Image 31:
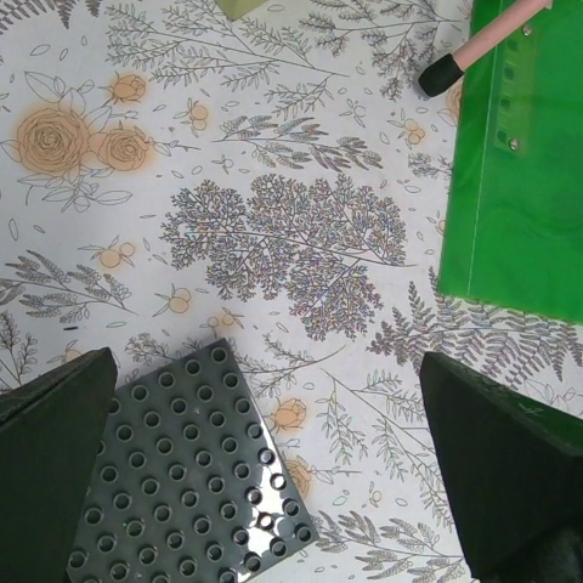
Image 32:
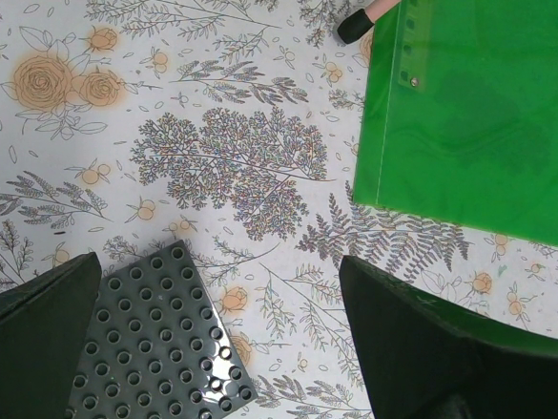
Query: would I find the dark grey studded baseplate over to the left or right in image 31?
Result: left
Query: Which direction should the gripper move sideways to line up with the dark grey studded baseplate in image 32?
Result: left
